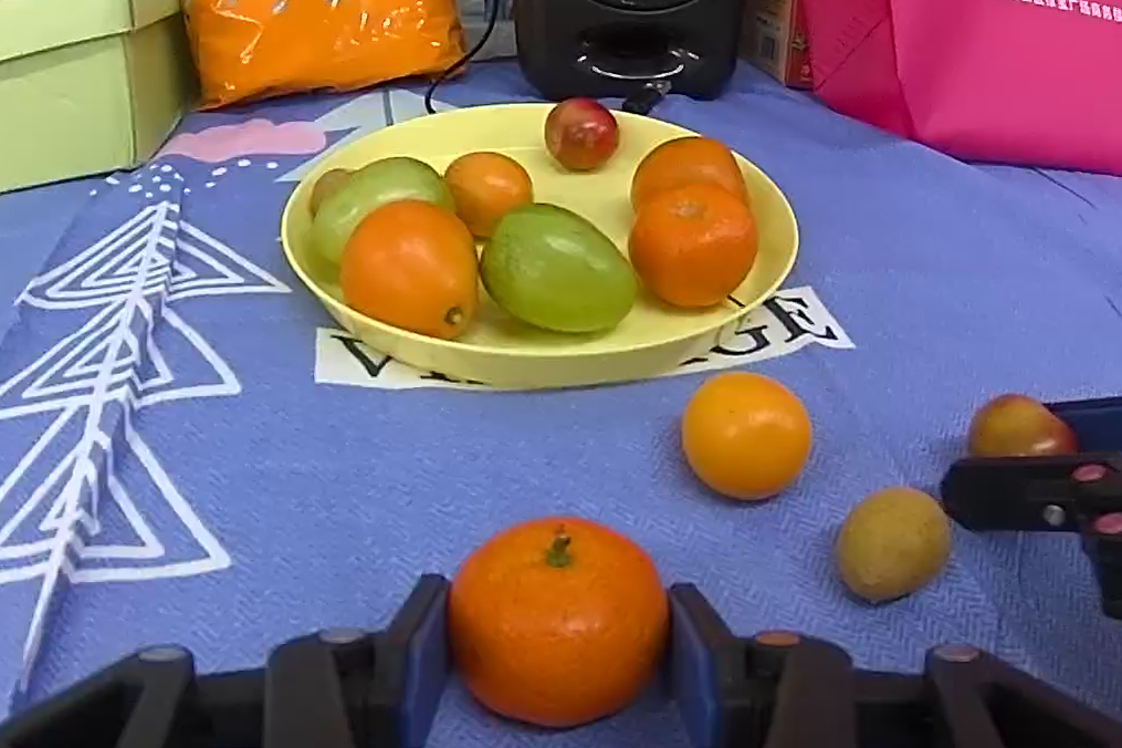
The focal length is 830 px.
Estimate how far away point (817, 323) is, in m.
0.266
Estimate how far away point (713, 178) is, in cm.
27.8
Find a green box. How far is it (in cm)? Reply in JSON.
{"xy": [75, 76], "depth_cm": 30.1}
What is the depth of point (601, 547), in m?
0.142
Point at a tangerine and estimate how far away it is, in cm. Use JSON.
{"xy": [555, 606], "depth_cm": 13.2}
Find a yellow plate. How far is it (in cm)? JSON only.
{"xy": [500, 352], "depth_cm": 22.1}
